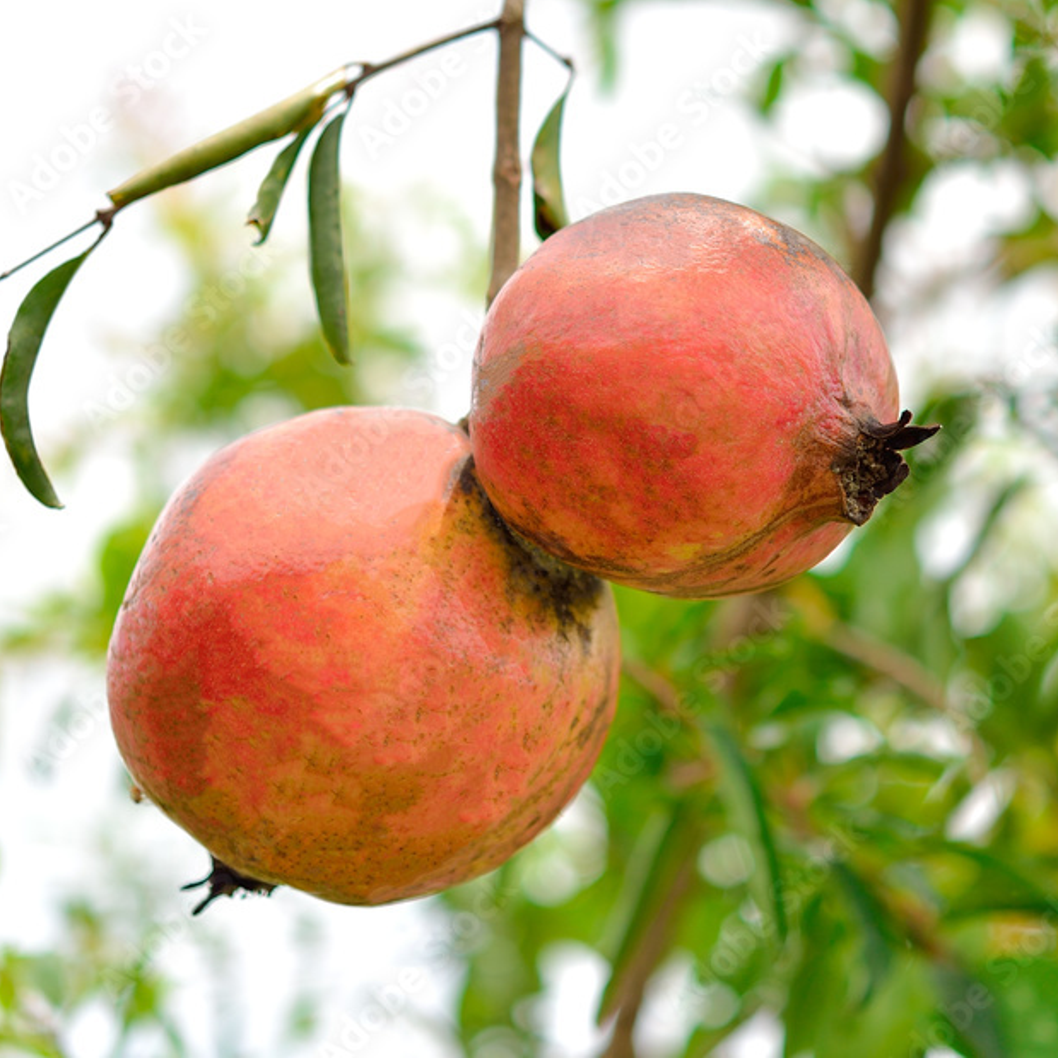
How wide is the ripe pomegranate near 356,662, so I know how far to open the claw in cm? 9.2cm
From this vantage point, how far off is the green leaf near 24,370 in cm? 40.4cm
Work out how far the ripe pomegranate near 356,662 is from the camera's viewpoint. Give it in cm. 38.7cm
